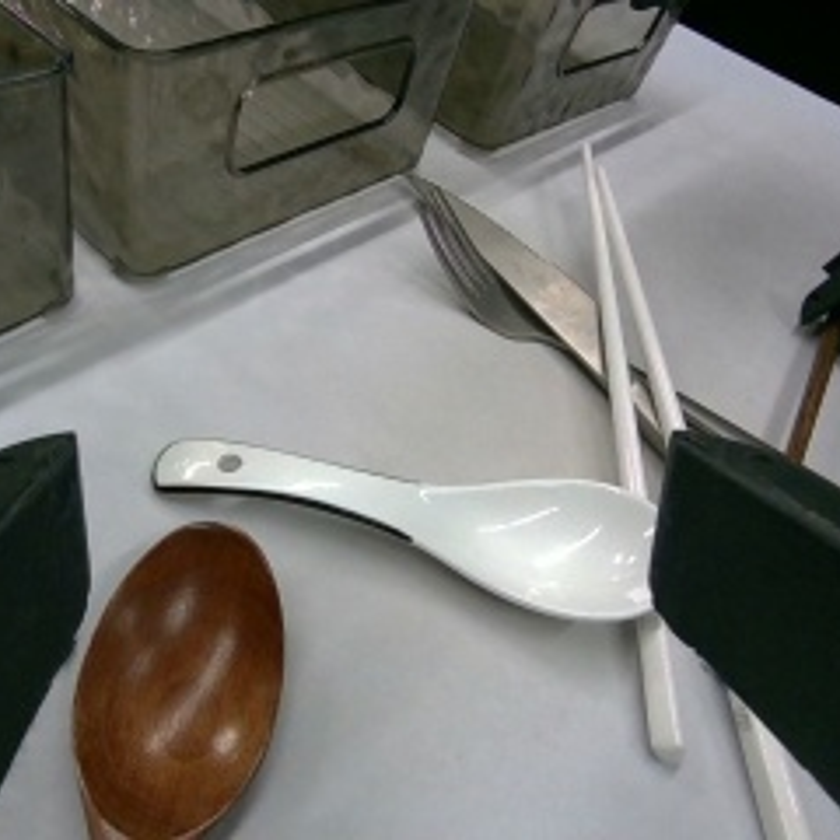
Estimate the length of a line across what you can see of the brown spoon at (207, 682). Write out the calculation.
Physical span ≈ 4.1 cm
Edge pixels: (78, 682), (281, 682)
Span in pixels = 281 − 78 = 203 px
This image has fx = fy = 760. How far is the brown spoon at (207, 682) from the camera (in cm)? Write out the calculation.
Depth = focal length × physical span / span in pixels = 760 × 4.1 / 203 = 15.3 cm
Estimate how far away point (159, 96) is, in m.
0.195
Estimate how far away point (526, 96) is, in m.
0.325
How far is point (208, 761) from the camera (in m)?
0.146
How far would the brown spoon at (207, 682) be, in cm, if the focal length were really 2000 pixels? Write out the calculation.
Depth = focal length × physical span / span in pixels = 2000 × 4.1 / 203 = 40.4 cm
